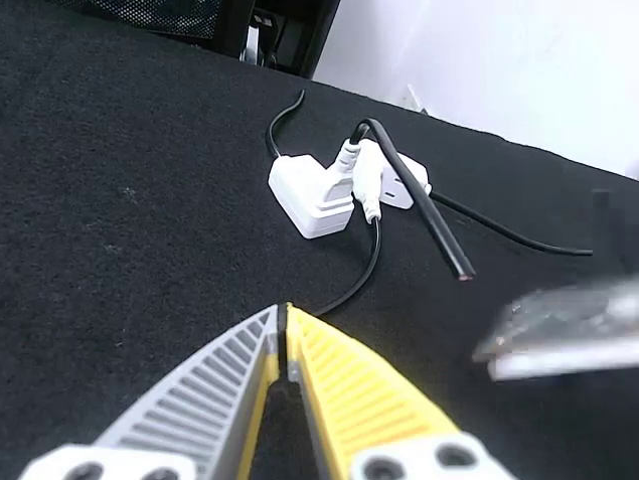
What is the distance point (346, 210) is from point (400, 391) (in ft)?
0.51

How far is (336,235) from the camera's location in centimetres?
25.8

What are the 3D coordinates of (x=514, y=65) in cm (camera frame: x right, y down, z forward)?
(48.5, -43.3, 114.7)

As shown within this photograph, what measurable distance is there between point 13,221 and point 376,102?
0.31 meters

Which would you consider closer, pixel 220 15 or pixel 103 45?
pixel 103 45

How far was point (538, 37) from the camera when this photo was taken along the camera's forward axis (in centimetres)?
108.3

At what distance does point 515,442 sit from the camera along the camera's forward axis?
0.673 feet

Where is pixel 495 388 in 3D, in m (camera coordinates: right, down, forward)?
(0.084, 0.071, 0.222)

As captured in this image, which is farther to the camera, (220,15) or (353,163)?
(220,15)

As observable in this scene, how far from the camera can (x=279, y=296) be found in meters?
0.21

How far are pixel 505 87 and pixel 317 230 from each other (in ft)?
3.64

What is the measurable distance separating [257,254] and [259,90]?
172mm

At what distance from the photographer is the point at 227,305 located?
0.20 meters

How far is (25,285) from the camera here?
17.2 cm

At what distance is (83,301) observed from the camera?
6.92 inches

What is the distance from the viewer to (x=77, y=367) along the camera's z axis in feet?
0.52

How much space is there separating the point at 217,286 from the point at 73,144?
0.11m

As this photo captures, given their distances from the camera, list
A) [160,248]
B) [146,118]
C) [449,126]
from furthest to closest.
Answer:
[449,126], [146,118], [160,248]

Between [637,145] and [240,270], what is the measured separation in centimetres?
89.2

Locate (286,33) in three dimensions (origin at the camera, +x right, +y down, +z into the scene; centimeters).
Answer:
(-11.8, -73.0, 161.1)

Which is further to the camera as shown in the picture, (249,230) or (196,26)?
(196,26)

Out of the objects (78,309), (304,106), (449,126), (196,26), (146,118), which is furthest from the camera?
(196,26)

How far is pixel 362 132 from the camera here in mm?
210
